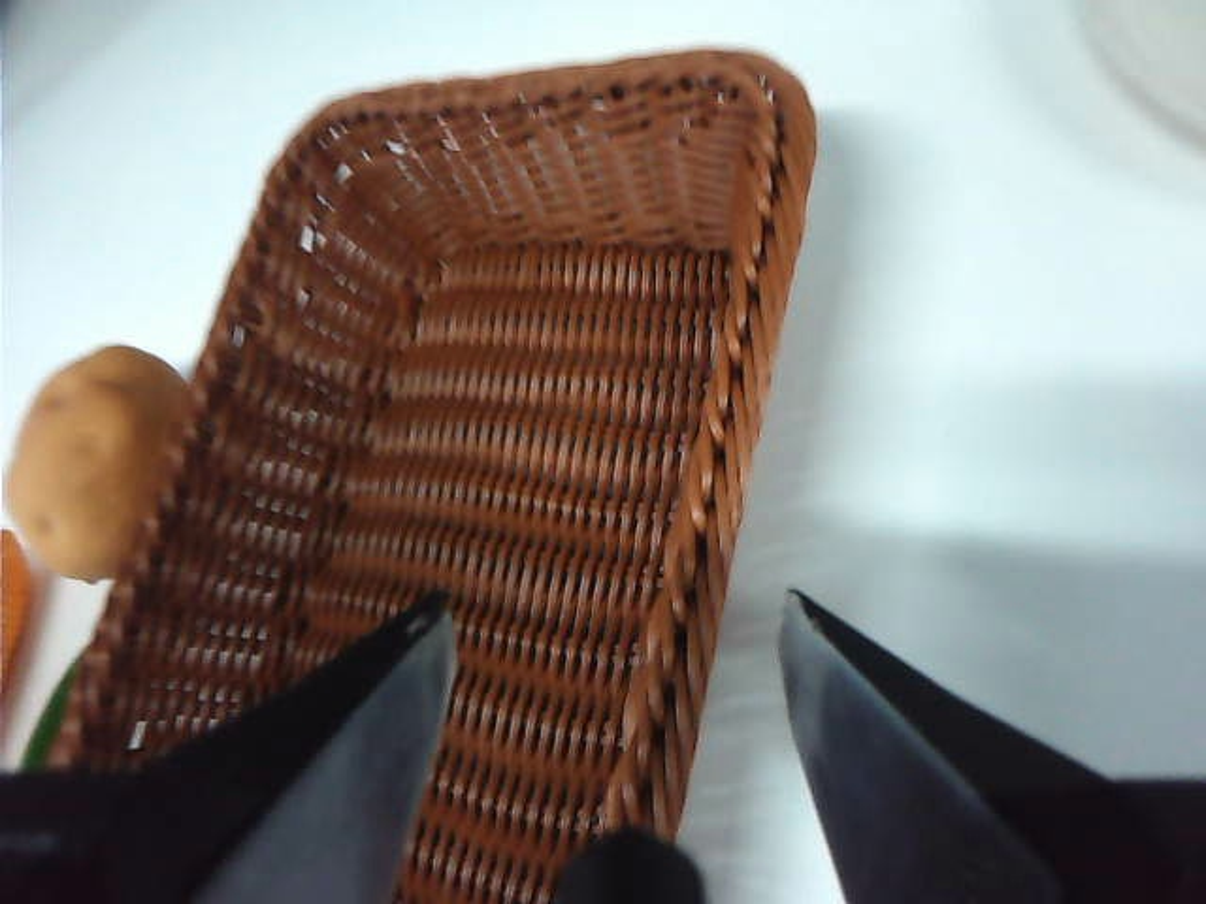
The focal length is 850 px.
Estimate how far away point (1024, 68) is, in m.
0.270
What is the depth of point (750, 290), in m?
0.207
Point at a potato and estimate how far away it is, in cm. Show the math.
Location: (93, 458)
Endpoints: (45, 567), (140, 351)
Apparent span = √((140 - 45)² + (567 - 351)²) = 236 px
Actual span ≈ 8.4 cm
Distance = focal length · actual span / apparent span = 850 · 8.4 / 236 = 30.3 cm
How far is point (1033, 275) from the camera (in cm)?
24.7
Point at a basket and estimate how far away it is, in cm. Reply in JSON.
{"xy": [549, 434], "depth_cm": 28.1}
